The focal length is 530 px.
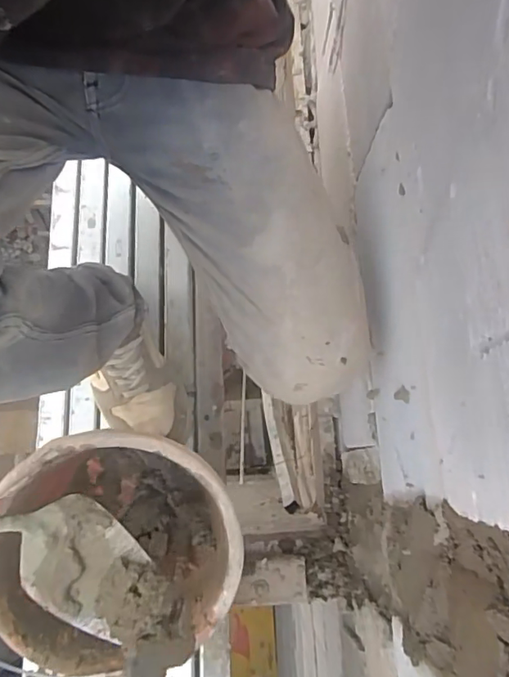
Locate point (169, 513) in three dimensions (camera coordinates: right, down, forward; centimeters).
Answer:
(-10.1, 20.7, 63.3)

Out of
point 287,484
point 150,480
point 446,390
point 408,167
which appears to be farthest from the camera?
point 287,484

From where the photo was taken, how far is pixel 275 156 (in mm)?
462

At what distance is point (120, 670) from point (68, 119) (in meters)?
0.51

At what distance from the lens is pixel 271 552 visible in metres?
0.76

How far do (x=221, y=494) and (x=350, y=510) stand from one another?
12.24 inches

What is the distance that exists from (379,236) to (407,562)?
0.30 m

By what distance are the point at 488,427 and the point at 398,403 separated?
0.647 feet

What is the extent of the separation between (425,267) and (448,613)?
25.0cm

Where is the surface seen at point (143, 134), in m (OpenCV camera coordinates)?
(-0.094, -0.174, 0.441)

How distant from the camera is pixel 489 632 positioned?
0.31m

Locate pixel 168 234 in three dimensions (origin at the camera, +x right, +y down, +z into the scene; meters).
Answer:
(-0.127, -0.154, 0.767)

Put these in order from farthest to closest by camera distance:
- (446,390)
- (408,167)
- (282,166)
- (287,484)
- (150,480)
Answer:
(287,484) → (150,480) → (282,166) → (408,167) → (446,390)

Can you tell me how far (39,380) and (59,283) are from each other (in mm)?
158

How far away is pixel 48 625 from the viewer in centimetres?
53.1

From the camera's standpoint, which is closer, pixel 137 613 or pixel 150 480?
pixel 137 613

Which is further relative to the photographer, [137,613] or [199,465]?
[199,465]

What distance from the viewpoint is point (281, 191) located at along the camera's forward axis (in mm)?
459

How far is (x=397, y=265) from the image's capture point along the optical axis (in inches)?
18.43

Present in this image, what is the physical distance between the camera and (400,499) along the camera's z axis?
509 mm

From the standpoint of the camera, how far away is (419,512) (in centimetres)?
44.2

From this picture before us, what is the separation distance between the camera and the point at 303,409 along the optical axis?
1.28m

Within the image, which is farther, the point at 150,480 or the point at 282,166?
the point at 150,480
